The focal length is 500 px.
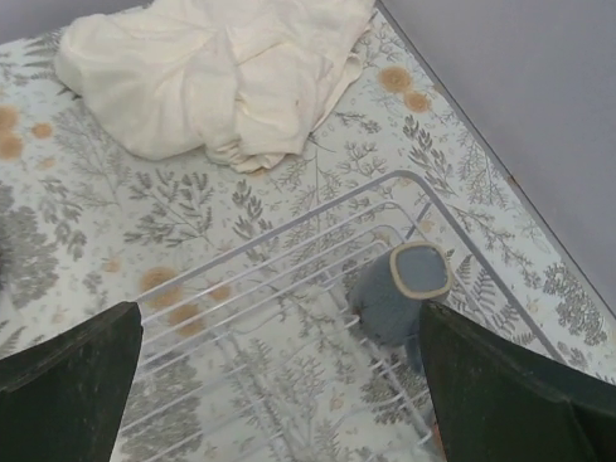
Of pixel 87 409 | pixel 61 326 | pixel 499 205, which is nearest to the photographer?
pixel 87 409

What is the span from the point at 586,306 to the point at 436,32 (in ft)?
1.117

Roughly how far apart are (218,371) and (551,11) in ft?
1.367

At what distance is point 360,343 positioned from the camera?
439 mm

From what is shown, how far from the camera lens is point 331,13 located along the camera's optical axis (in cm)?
60.6

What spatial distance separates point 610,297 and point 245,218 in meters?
0.358

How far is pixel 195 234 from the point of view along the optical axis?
1.572 ft

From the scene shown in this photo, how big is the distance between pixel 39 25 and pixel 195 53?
25.3 centimetres

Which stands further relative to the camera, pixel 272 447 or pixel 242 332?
pixel 242 332

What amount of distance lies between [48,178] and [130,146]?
91mm

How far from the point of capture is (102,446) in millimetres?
114

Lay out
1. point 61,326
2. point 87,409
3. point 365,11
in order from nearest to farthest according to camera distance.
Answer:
1. point 87,409
2. point 61,326
3. point 365,11

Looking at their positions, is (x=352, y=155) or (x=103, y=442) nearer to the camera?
(x=103, y=442)

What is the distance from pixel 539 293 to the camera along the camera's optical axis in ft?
1.544

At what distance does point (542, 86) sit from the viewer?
0.468 meters

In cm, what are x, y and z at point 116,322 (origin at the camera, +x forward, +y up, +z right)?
(12.4, -2.4, -4.9)

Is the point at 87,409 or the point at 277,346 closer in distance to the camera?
the point at 87,409

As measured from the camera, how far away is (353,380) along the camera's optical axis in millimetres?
423

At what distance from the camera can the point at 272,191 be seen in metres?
0.506

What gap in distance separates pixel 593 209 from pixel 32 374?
49.1 cm

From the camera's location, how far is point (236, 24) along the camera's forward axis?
55.9 cm

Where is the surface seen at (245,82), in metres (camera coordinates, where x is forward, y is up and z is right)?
(0.506, 0.151, -0.065)

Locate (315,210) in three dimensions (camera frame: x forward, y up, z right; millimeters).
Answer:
(488, 19, 7)
